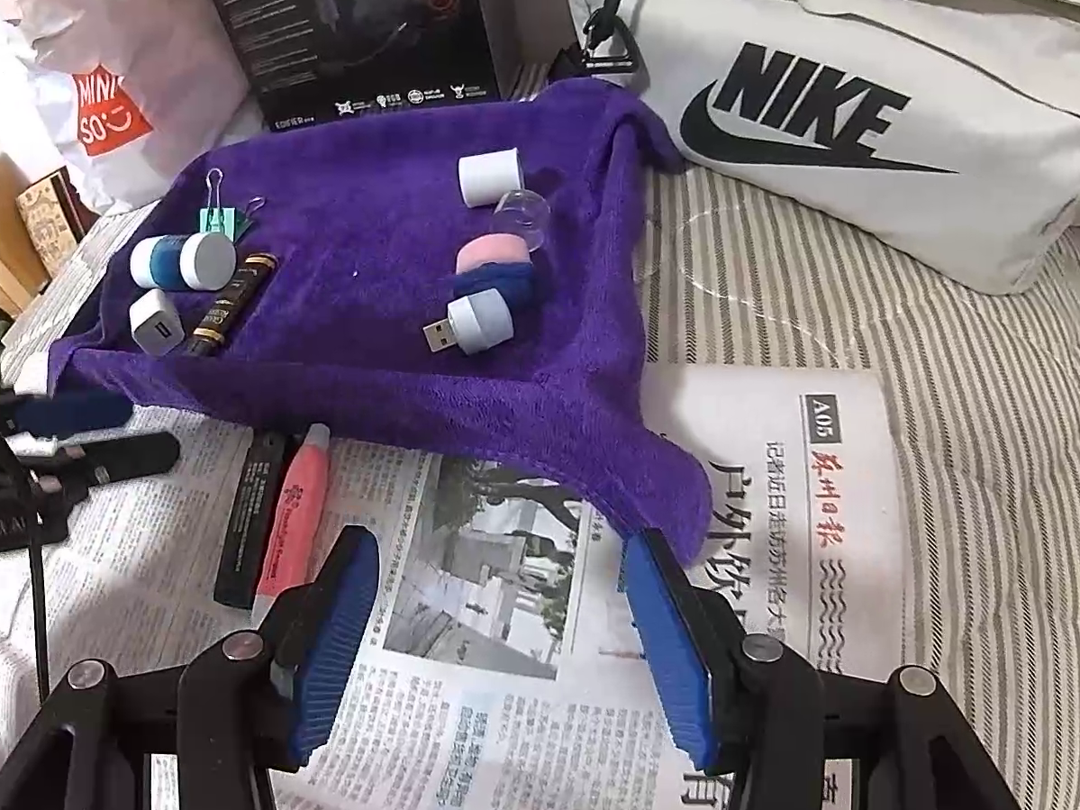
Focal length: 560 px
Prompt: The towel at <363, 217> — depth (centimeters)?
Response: about 31.0 cm

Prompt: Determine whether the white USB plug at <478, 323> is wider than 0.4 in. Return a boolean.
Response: true

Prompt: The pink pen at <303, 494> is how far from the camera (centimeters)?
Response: about 20.2 cm

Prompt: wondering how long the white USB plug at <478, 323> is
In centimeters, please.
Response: about 3.7 cm

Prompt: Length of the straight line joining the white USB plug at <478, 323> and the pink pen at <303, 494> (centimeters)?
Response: about 9.6 cm

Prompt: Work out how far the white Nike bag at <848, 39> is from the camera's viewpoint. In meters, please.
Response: about 0.169 m

